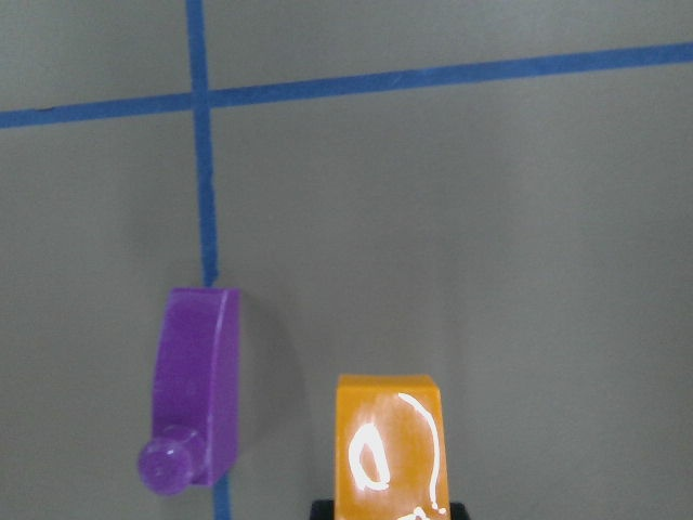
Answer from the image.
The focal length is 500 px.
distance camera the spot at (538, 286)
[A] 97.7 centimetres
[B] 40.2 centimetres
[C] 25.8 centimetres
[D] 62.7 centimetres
[C]

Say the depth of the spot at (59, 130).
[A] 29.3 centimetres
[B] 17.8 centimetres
[A]

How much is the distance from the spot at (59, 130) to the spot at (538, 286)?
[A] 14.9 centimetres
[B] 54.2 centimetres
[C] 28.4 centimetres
[C]

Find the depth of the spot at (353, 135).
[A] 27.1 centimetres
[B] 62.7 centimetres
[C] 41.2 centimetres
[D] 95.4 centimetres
[A]

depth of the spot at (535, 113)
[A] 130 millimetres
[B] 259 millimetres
[B]

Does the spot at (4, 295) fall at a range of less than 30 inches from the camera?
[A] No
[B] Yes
[B]

